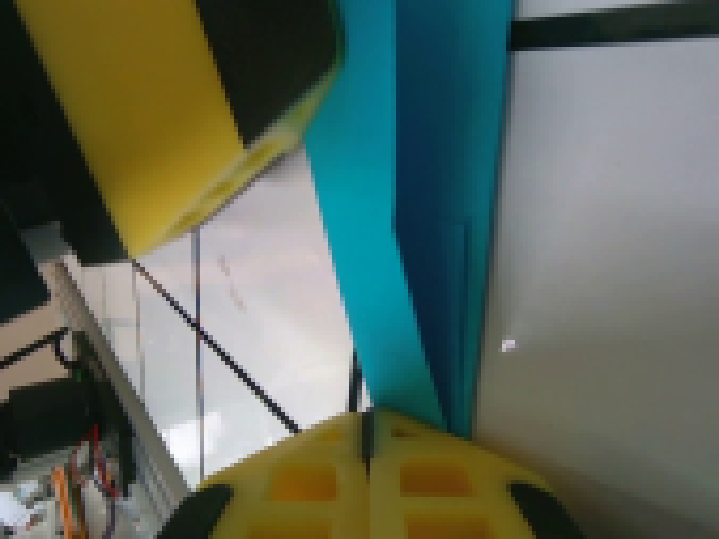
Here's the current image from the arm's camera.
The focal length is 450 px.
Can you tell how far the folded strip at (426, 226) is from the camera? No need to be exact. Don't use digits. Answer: seven centimetres
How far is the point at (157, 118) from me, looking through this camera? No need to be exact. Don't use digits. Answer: eight centimetres
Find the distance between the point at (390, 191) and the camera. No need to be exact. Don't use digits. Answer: seven centimetres
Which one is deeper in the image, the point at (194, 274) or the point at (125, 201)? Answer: the point at (194, 274)
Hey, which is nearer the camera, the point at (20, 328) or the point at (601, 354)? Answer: the point at (601, 354)
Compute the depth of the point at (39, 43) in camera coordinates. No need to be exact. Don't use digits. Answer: eight centimetres
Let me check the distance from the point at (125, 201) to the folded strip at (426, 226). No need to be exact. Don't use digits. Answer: six centimetres
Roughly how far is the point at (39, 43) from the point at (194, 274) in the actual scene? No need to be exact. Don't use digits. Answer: eleven centimetres
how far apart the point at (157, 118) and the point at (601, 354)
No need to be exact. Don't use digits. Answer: eight centimetres
